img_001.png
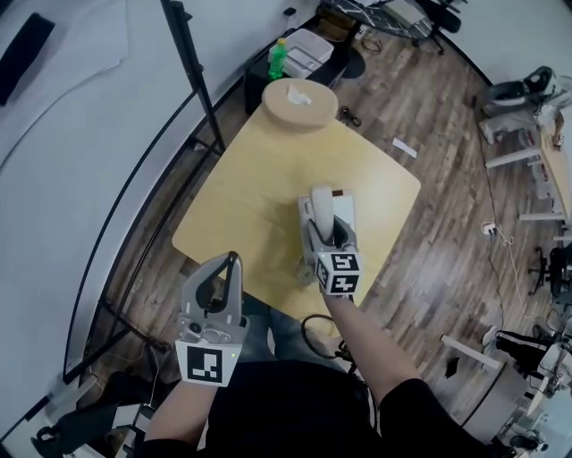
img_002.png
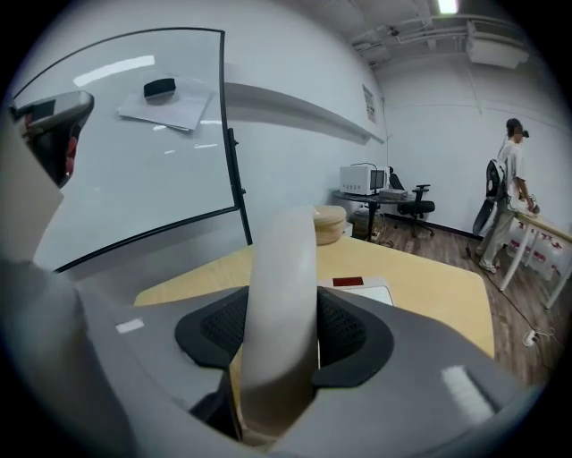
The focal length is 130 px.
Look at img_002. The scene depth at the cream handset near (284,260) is 94 millimetres.
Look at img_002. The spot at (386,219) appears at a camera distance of 2299 millimetres.
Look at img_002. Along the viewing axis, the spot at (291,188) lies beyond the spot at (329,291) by 983 millimetres.
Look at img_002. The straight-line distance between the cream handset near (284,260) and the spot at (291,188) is 1028 millimetres.
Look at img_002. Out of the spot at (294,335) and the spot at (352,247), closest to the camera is the spot at (294,335).
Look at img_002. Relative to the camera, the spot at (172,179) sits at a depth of 370 millimetres.
